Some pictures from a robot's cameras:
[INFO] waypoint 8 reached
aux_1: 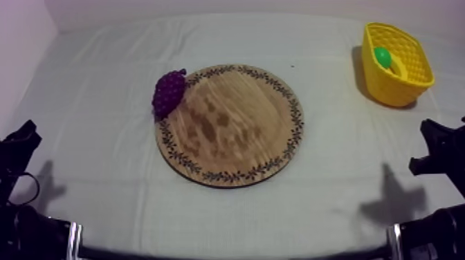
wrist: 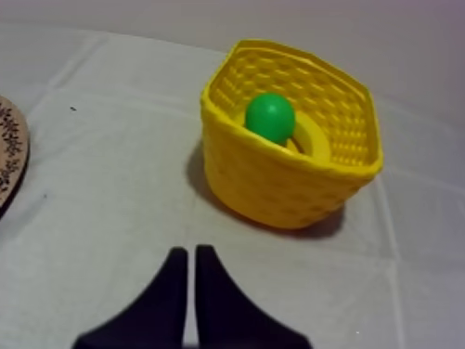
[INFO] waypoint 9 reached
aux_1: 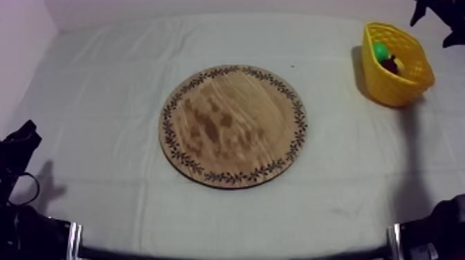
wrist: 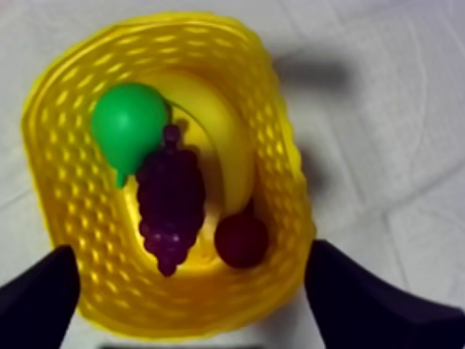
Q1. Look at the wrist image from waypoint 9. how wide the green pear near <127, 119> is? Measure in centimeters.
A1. ~6.6 centimeters

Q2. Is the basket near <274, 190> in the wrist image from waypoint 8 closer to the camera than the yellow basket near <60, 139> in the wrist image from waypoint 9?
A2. nope

